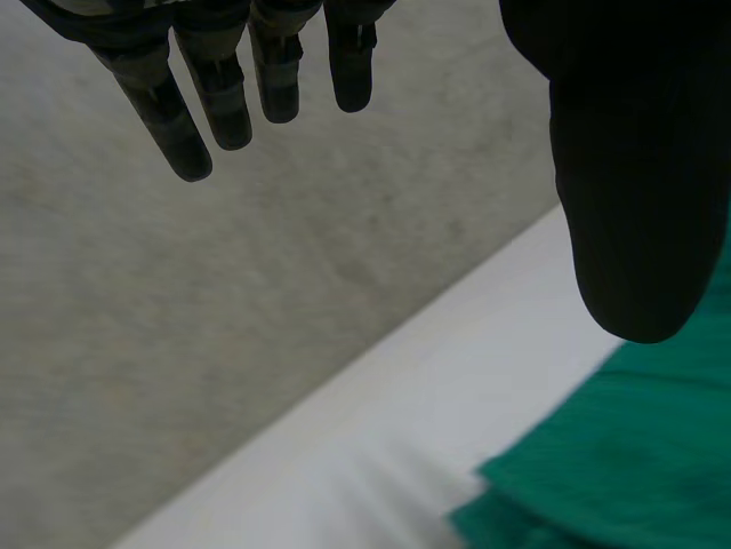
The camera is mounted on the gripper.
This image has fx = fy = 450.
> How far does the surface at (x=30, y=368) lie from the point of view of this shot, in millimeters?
509 millimeters
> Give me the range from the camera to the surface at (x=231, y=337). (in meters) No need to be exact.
0.59 meters
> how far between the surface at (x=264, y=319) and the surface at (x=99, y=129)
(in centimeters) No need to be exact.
31 centimeters
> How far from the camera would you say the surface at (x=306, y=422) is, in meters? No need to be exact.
0.54 meters
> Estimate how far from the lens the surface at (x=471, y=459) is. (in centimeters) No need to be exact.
36 centimeters
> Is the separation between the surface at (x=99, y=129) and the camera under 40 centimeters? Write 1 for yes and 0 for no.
0
